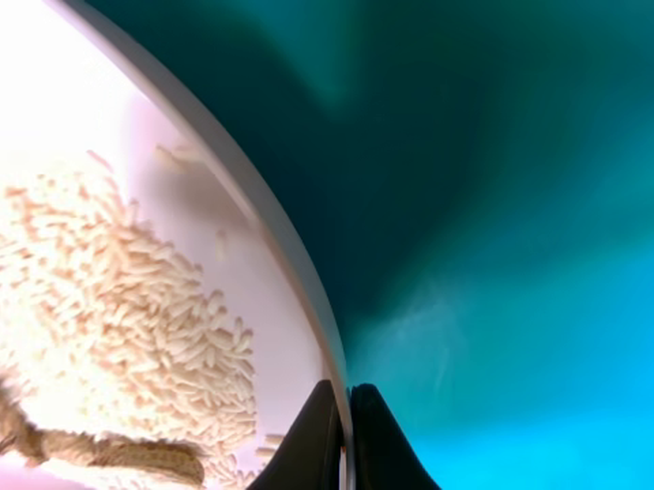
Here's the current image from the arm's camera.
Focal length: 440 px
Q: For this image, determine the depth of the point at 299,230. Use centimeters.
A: About 9.7 centimeters from the camera.
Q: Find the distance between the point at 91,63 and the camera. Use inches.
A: 3.1 inches.
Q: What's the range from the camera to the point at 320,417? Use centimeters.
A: 7.5 centimeters, roughly.
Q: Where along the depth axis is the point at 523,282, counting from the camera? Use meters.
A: Depth: 0.093 meters.
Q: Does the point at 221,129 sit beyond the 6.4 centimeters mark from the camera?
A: yes
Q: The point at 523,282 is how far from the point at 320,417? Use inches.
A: I get 2.0 inches.
